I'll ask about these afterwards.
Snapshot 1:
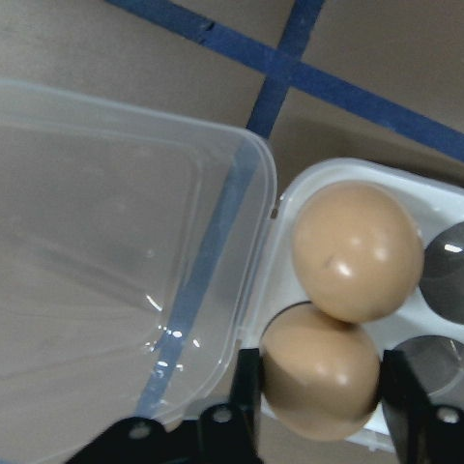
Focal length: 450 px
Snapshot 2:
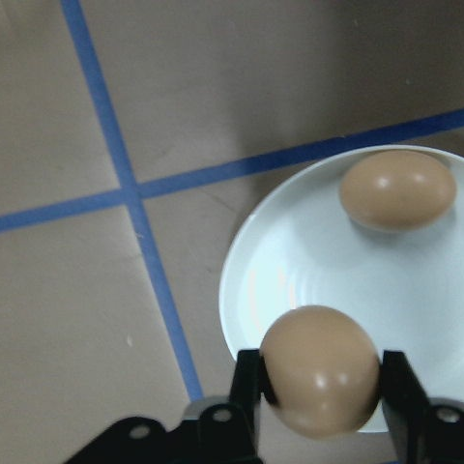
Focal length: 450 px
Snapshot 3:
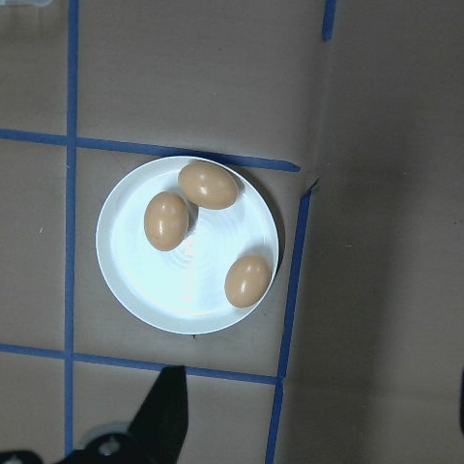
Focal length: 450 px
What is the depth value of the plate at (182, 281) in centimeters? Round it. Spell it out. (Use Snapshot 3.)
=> forty-seven centimetres
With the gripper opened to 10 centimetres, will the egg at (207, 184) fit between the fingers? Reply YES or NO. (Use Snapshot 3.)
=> YES
